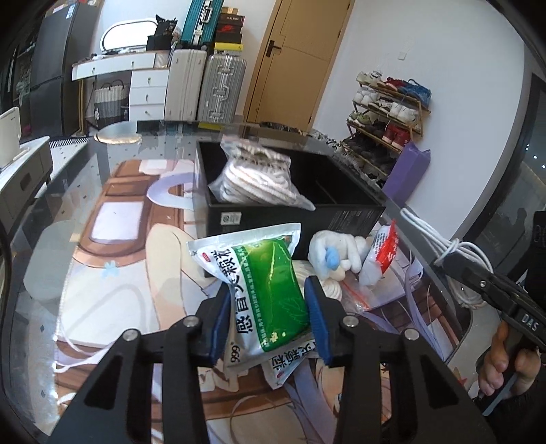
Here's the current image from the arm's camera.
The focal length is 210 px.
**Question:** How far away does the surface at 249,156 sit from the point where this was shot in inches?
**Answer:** 6.3

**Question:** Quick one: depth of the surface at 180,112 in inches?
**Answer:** 59.4

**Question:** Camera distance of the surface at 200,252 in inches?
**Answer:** 4.3

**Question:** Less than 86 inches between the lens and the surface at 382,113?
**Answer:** yes

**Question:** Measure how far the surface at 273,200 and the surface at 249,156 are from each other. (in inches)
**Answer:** 1.9

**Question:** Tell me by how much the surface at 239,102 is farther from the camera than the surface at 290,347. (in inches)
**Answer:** 76.2

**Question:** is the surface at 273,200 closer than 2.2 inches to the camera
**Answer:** no

